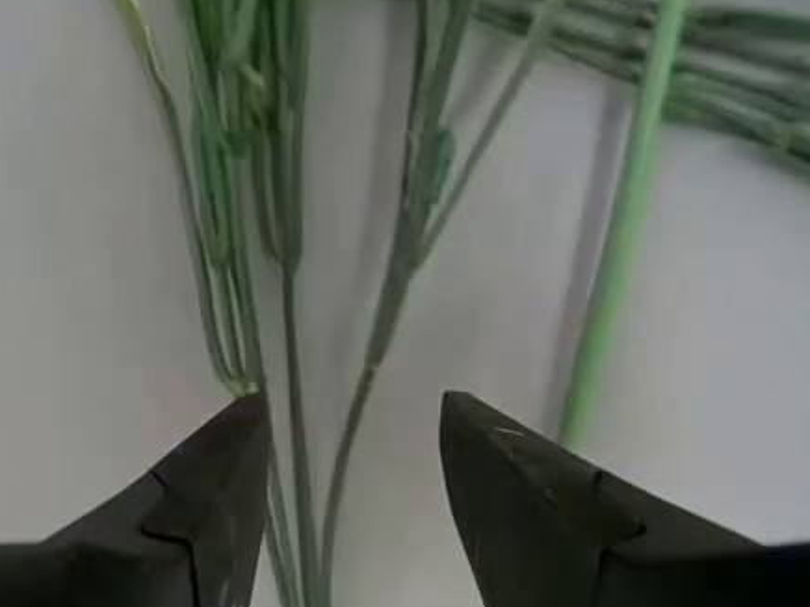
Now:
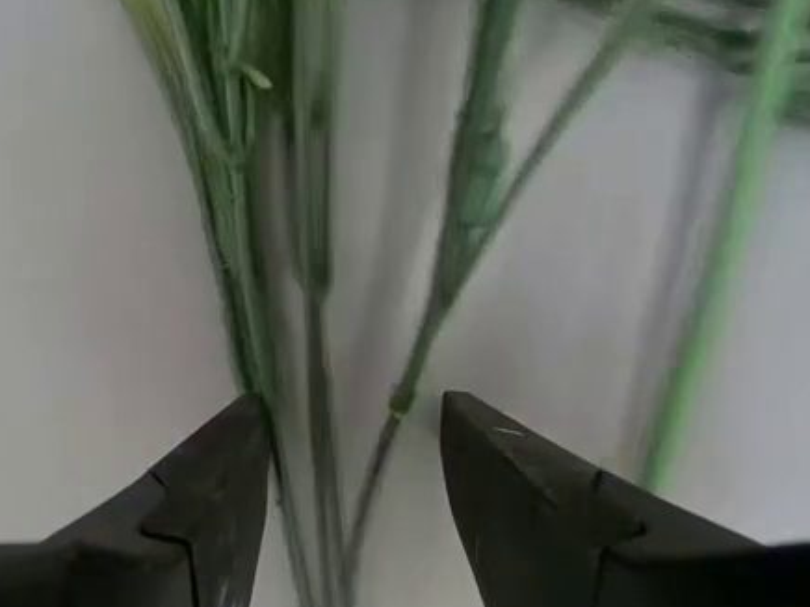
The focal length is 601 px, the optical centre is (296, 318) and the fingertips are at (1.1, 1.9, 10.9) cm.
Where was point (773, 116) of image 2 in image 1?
[662, 116]
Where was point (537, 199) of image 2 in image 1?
[475, 190]
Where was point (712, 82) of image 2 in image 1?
[612, 90]
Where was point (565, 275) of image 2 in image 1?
[497, 259]
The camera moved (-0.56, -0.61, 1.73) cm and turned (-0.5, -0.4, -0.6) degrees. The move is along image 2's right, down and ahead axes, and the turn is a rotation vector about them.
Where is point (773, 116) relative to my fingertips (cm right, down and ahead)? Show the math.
Match in image 1: (662, 116)
Lens distortion: small
Corrected for the turn = (662, 116) rotated by (0.5, 0.4, 0.6) degrees = (671, 113)
Disparity in x = 671 - 773 = -102 px
Pixels from centre = 671 - 296 = 375 px
Depth = (focal length * move right - pixels from centre * move ahead) / disparity = (601 * (-0.56) - 375 * 1.73) / (-102) = (-336.56 - 648.75) / (-102) = -985.31 / (-102) = 9.7 cm
Right of the camera = (x - centre x) * depth / focal length = (773 - 296) * 9.7 / 601 = 7.7 cm
Down from the camera = (y - centre y) * depth / focal length = (116 - 318) * 9.7 / 601 = -3.3 cm
Offset = (right, down, depth) - fingertips = (7.7, -3.3, 9.7) - (1.1, 1.9, 10.9) = (6.6, -5.2, -1.2) cm
Between the fingers? no
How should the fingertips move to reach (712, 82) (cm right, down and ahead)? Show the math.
Match in image 1: (612, 90)
Lens distortion: small
Corrected for the turn = (612, 90) rotated by (0.5, 0.4, 0.6) degrees = (621, 86)
Disparity in x = 621 - 712 = -91 px
Pixels from centre = 621 - 296 = 325 px
Depth = (focal length * move right - pixels from centre * move ahead) / disparity = (601 * (-0.56) - 325 * 1.73) / (-91) = (-336.56 - 562.25) / (-91) = -898.81 / (-91) = 9.9 cm
Right of the camera = (x - centre x) * depth / focal length = (712 - 296) * 9.9 / 601 = 6.9 cm
Down from the camera = (y - centre y) * depth / focal length = (82 - 318) * 9.9 / 601 = -3.9 cm
Offset = (right, down, depth) - fingertips = (6.9, -3.9, 9.9) - (1.1, 1.9, 10.9) = (5.8, -5.8, -1.0) cm
Between the fingers? no
